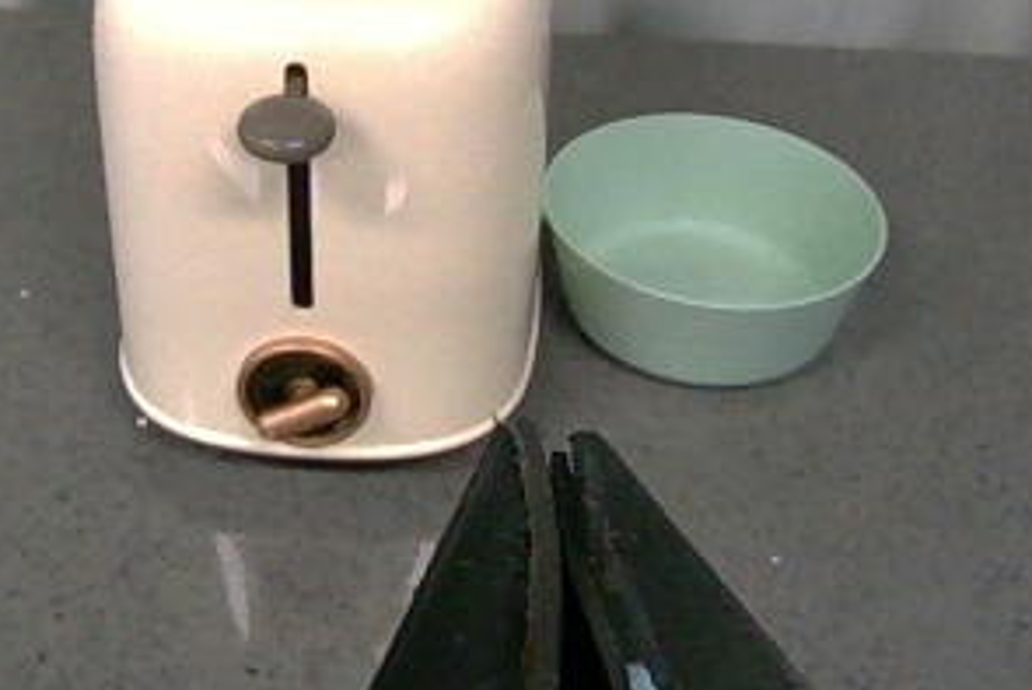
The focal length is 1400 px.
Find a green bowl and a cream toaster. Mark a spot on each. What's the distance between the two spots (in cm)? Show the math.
Green bowl: pixel (711, 243), depth ≈ 54.7 cm
Cream toaster: pixel (330, 169), depth ≈ 36.3 cm
Difference in the image plane ≈ 14.1 cm
Depth difference = 54.7 - 36.3 = 18.4 cm
Distance = sqrt(difference in the image plane^2 + depth difference^2) = sqrt(14.1^2 + 18.4^2) = 23.2 cm
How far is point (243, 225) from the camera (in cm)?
37.7
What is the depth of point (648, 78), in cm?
67.8
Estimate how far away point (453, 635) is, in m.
0.075
